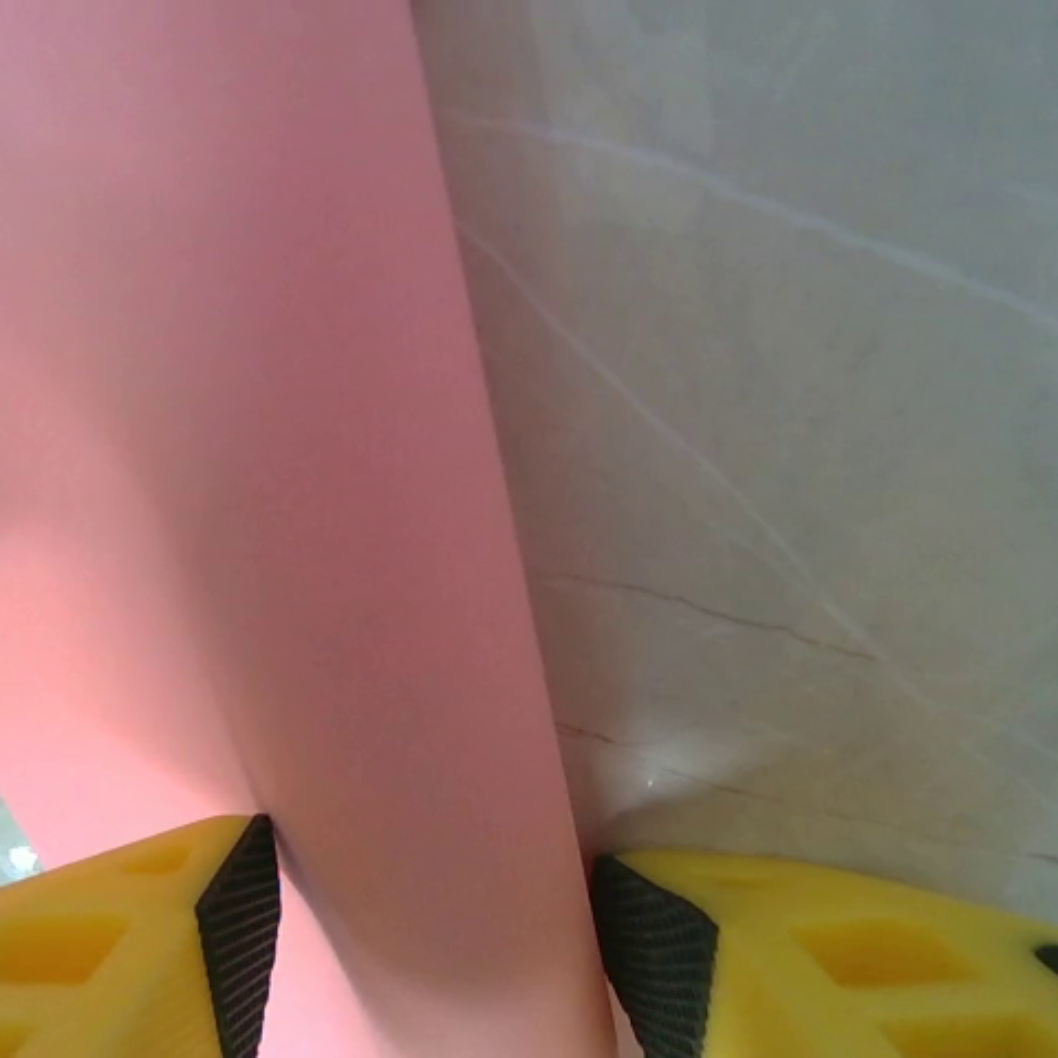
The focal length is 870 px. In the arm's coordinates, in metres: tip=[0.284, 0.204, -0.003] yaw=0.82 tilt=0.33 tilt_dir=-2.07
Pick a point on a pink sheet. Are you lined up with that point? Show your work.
Pink sheet: pixel (109, 265)
Where the gripper would land: (457, 858)
Offset right in the picture ≈ -0.023 m
Offset up in the picture ≈ 0.063 m
Picture right, in the arm's axes = (cos(yaw), sin(yaw)) = (cos(0.82), sin(0.82)) = (0.682, 0.731)
Picture up, in the arm's axes = (-sin(yaw), cos(yaw)) = (-0.731, 0.682)
Move = offset right · picture right + offset up · picture up = -0.023 · (0.682, 0.731) + 0.063 · (-0.731, 0.682) = (-0.062, 0.026) m
New position = tip + move = (0.284, 0.204) + (-0.062, 0.026) = (0.222, 0.230) m
Length of the move = √((-0.062)² + 0.026²) = 0.067 m
Lined up (within 0.02 m)? 0.067 ≥ 0.02, so no
